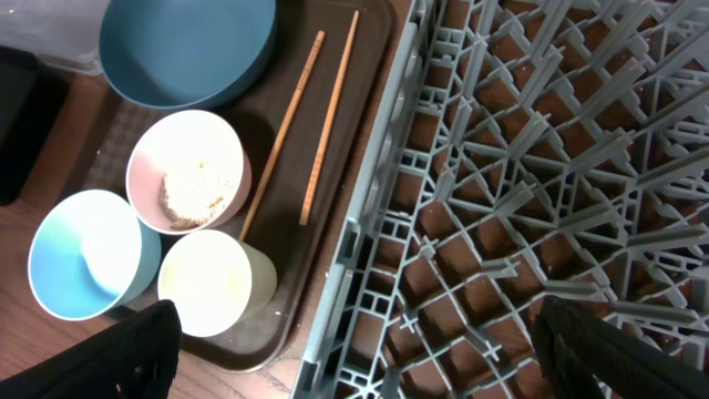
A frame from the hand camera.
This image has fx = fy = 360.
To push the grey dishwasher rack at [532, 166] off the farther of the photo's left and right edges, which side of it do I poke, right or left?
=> right
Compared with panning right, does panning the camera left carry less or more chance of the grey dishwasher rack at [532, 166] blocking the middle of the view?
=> less
